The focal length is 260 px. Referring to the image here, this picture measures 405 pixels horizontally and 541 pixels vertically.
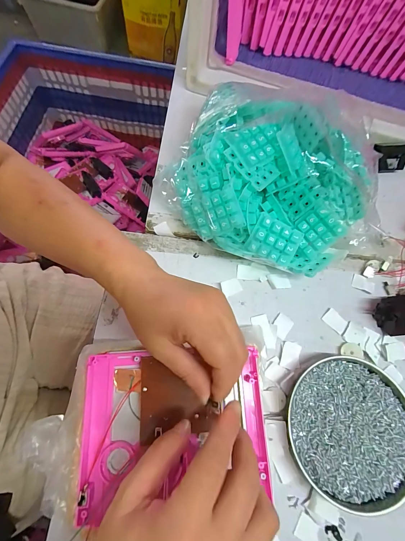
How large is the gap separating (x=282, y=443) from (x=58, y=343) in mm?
303

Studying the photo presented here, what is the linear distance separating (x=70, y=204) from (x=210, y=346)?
0.677 ft

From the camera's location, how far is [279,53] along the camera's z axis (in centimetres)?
49.2

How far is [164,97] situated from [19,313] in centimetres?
91.7

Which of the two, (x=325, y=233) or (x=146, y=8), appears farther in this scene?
(x=146, y=8)

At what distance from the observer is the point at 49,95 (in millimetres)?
1021

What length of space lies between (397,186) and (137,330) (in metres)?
0.444

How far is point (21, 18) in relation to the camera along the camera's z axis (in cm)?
157.1

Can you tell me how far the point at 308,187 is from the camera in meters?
0.321

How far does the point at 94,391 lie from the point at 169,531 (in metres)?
0.143

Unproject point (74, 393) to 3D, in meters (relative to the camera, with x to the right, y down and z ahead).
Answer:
(-0.119, 0.115, 0.244)

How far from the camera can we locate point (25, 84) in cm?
92.9

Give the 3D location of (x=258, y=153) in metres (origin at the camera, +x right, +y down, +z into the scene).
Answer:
(0.062, -0.131, 0.293)

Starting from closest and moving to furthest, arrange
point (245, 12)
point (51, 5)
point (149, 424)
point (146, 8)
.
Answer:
point (149, 424) → point (245, 12) → point (146, 8) → point (51, 5)

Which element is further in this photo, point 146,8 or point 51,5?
point 51,5

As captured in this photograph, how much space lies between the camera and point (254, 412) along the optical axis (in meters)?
0.249

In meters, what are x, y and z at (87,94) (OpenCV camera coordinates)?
(-0.433, -0.662, 0.984)

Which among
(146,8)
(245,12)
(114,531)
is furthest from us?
(146,8)

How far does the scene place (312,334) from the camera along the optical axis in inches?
12.70

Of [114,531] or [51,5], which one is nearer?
[114,531]

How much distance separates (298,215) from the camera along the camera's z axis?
0.327 m

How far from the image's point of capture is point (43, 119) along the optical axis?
106.2cm

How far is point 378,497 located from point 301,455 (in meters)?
0.083
